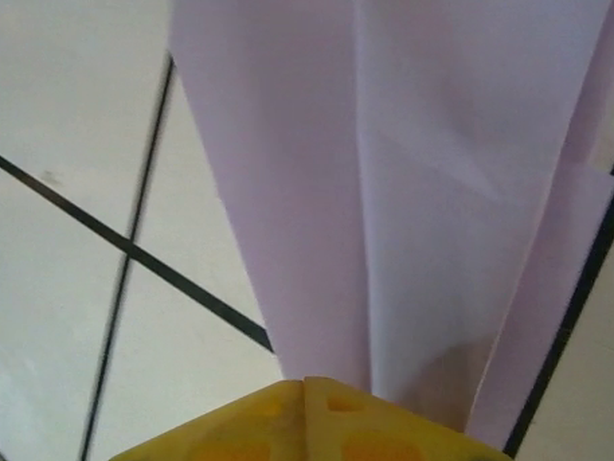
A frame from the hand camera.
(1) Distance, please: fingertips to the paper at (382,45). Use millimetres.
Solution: 67 millimetres
